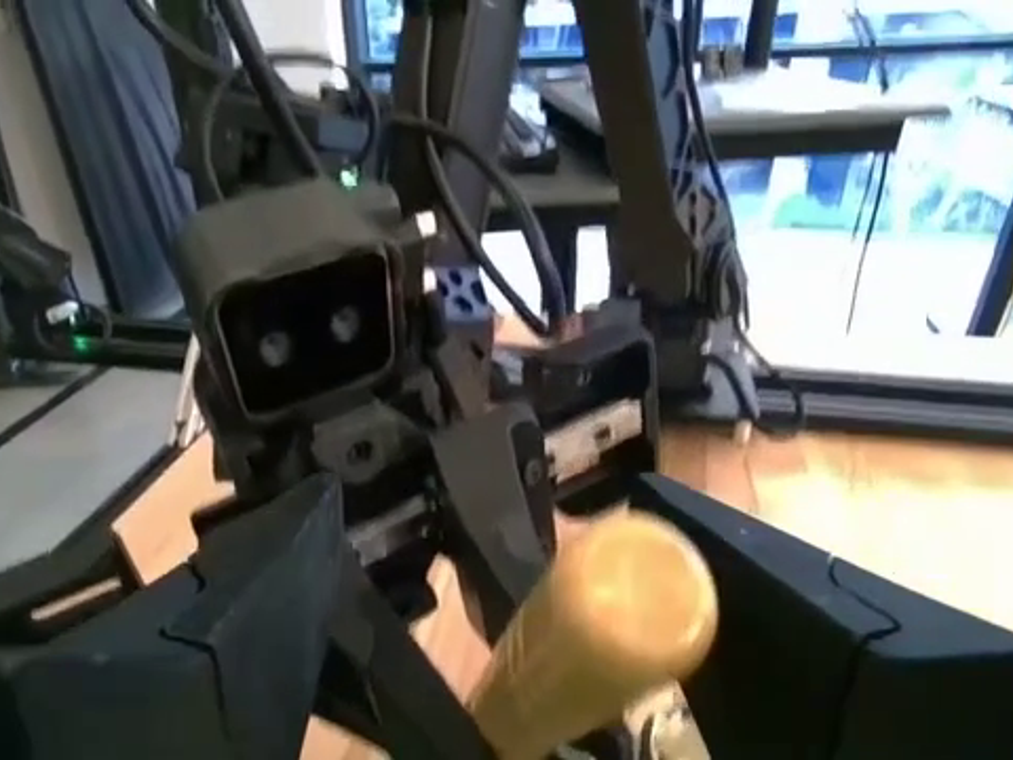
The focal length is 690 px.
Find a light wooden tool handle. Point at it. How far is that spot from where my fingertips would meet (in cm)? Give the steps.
Where the fingertips would meet: pixel (498, 496), depth ~ 10.9 cm
Light wooden tool handle: pixel (610, 634), depth ~ 6.1 cm
Forward = object depth - fingertip depth = 6.1 - 10.9 = -4.8 cm
Right of the fingertips ~ 0.6 cm
Down from the fingertips ~ 0.4 cm
Distance = sqrt(forward**2 + right**2 + down**2) = sqrt((-4.8)**2 + 0.6**2 + 0.4**2) = 4.9 cm
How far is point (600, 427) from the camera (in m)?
0.201
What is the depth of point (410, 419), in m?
0.183
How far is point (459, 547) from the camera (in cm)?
16.8
